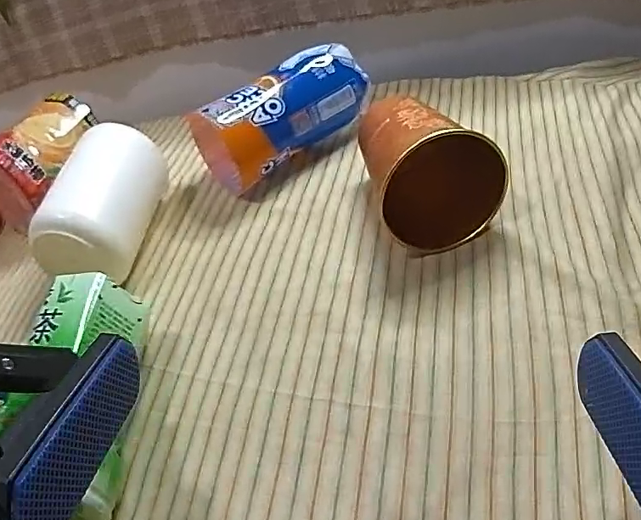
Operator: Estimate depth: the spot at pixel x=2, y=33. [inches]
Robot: 16.9 inches
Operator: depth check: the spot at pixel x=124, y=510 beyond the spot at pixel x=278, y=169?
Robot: No
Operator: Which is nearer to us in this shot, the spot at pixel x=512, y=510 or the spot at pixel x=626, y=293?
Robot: The spot at pixel x=512, y=510
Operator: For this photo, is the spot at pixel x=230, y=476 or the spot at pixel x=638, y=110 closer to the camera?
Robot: The spot at pixel x=230, y=476
